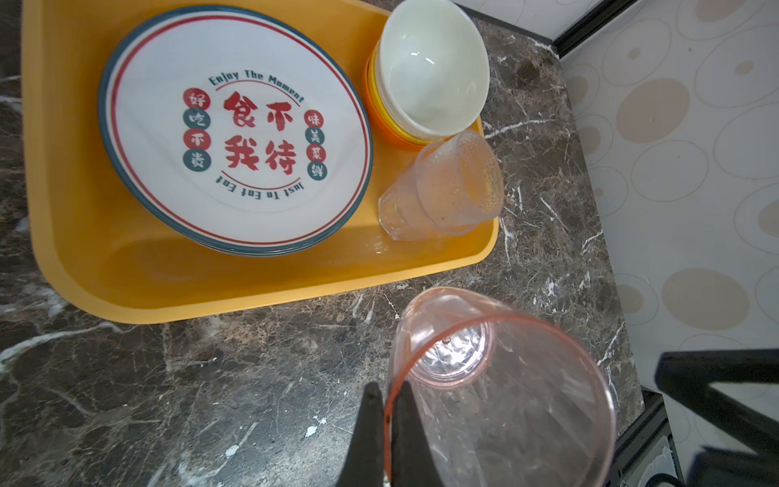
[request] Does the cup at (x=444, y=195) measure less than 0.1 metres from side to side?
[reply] Yes.
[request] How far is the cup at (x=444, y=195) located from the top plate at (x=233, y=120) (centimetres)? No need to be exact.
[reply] ~19 centimetres
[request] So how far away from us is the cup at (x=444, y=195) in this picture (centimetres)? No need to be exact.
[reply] Roughly 22 centimetres from the viewpoint.
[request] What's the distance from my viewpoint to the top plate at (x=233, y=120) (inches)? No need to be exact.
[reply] Its depth is about 9 inches.
